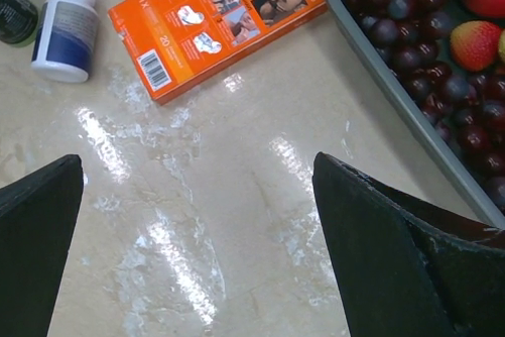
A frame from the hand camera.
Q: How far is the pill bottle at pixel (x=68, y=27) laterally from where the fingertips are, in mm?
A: 114 mm left
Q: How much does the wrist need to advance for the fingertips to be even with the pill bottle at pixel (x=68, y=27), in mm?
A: ~196 mm
